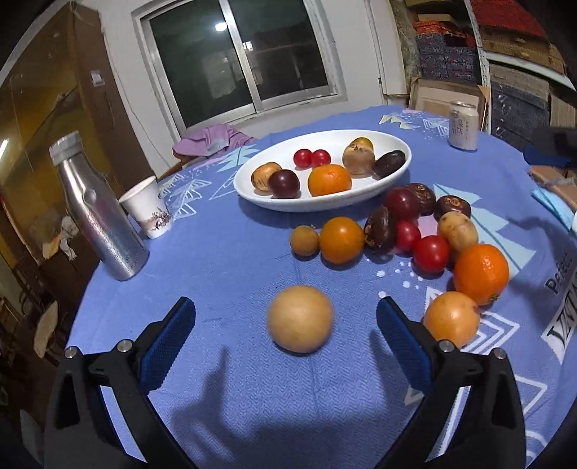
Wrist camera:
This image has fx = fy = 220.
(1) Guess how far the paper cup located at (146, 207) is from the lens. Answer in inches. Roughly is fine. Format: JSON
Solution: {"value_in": 11}
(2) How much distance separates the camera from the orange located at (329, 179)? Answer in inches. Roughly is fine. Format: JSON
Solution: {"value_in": 8}
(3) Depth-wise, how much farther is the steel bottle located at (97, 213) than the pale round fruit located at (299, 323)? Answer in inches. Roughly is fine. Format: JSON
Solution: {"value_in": 3}
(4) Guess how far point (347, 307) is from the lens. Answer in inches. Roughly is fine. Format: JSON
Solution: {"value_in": 6}
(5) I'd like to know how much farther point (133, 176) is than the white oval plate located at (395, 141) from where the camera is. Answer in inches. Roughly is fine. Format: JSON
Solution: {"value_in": 28}
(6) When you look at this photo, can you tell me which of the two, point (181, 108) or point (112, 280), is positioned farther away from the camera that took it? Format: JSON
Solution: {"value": "point (181, 108)"}
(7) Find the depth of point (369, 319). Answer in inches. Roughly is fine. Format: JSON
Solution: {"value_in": 6}
